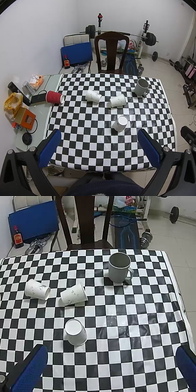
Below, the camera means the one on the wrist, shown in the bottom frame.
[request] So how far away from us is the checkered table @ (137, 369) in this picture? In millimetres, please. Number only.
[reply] 463
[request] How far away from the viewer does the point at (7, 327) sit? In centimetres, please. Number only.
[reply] 55.1
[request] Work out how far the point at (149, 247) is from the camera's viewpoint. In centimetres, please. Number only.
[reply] 183.6
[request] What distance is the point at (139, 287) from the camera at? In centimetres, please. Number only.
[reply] 63.3
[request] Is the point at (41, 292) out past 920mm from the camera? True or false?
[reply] False.
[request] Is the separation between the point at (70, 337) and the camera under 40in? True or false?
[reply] True.
